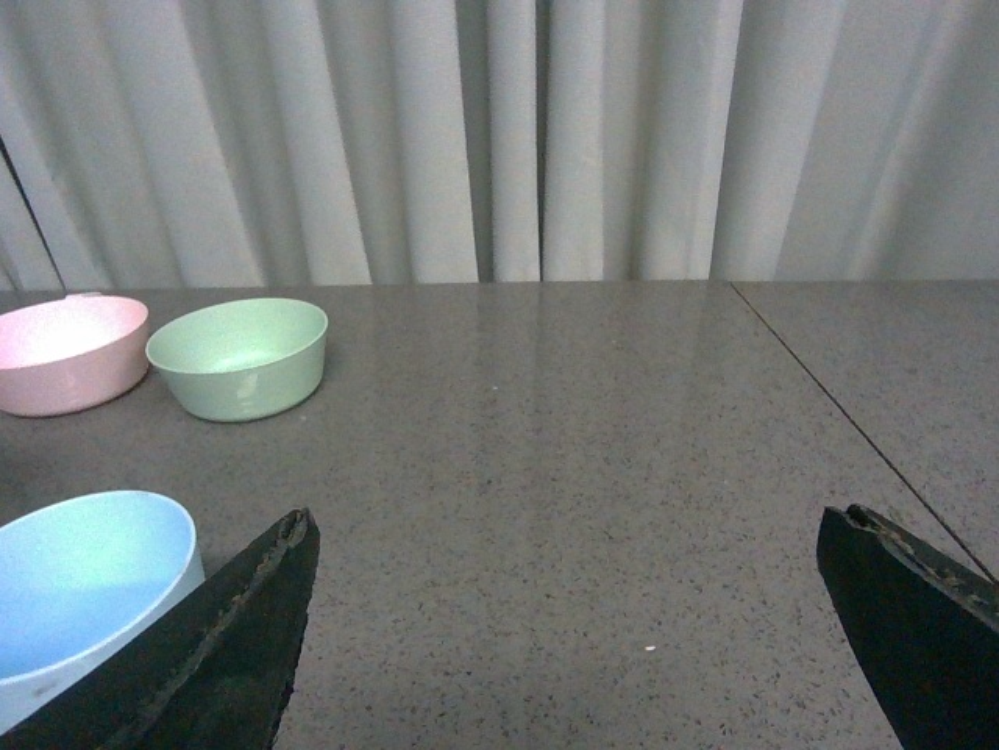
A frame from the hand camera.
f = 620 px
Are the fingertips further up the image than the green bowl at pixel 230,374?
no
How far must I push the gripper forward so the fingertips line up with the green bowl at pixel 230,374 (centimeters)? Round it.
25
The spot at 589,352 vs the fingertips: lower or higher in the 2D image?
higher
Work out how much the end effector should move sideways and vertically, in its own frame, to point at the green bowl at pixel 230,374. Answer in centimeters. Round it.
17 to the left / 11 down
